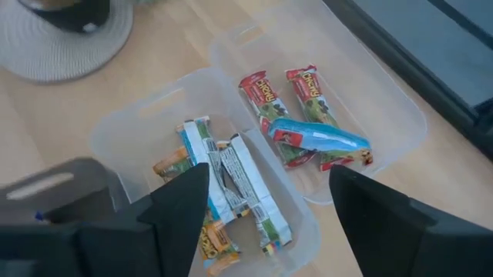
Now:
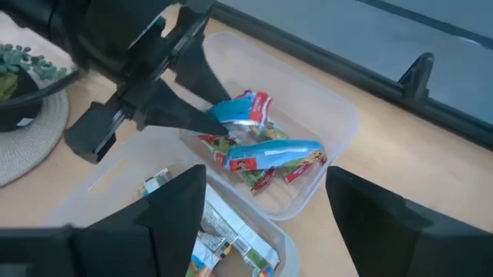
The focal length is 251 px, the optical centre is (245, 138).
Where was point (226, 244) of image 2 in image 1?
[246, 206]
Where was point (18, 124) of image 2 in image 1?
[84, 27]
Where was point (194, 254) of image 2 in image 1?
[214, 205]
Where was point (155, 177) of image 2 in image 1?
[195, 121]
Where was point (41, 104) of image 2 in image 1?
[107, 15]
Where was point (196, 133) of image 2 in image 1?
[248, 91]
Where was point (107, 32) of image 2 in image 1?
moved
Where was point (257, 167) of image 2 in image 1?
[300, 145]
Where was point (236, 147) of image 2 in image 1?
[284, 119]
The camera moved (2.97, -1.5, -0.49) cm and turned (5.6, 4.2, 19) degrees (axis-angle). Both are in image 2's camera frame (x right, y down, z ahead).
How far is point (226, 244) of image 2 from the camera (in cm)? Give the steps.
Match in image 1: (246, 206)
Lens distortion: small
Without the rotation = (246, 206) rotated by (-5.6, -4.2, -19) degrees = (255, 231)
Disparity in x = 255 − 226 = 29 px
Pixels from centre = 255 − 245 = 10 px
Depth = (focal length × move right − pixels from centre × move ahead) / disparity = (251 × 2.97 − 10 × (-0.49)) / 29 = (745.47 − (-4.9)) / 29 = 750.37 / 29 = 25.9 cm
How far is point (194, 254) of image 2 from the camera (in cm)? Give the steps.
Match in image 1: (214, 205)
Lens distortion: small
Without the rotation = (214, 205) rotated by (-5.6, -4.2, -19) degrees = (223, 242)
Disparity in x = 223 − 194 = 29 px
Pixels from centre = 223 − 245 = -22 px
Depth = (focal length × move right − pixels from centre × move ahead) / disparity = (251 × 2.97 − (-22) × (-0.49)) / 29 = (745.47 − 10.78) / 29 = 734.69 / 29 = 25.3 cm
